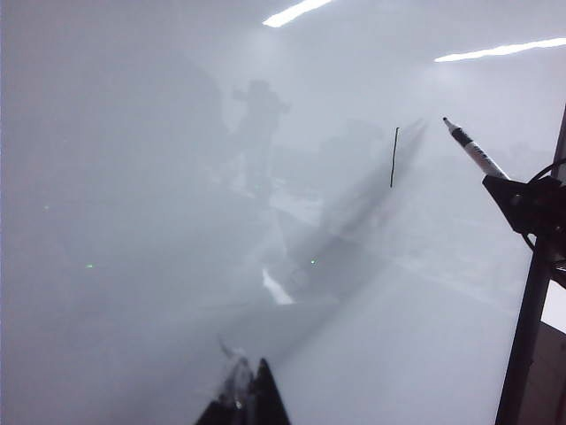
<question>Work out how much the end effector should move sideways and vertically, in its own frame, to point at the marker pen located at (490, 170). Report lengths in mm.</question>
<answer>right 224, down 93</answer>
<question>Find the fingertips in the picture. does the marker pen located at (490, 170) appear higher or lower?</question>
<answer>higher</answer>
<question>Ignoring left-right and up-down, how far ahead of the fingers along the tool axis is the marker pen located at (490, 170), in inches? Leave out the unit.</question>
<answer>13.6</answer>
